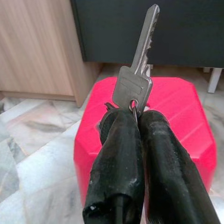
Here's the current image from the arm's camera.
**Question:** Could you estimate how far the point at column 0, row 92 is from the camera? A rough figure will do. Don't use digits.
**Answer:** One hundred twenty centimetres

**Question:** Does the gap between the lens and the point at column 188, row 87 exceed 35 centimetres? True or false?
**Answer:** True

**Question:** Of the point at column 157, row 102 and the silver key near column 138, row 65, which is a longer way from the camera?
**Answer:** The point at column 157, row 102

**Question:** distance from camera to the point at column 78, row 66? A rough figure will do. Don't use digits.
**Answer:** One hundred two centimetres

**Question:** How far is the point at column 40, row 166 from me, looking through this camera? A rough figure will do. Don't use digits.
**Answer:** Eighty-three centimetres

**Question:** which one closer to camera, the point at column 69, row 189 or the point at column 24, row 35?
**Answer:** The point at column 69, row 189

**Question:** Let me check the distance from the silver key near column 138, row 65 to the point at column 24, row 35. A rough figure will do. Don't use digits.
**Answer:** Ninety-three centimetres

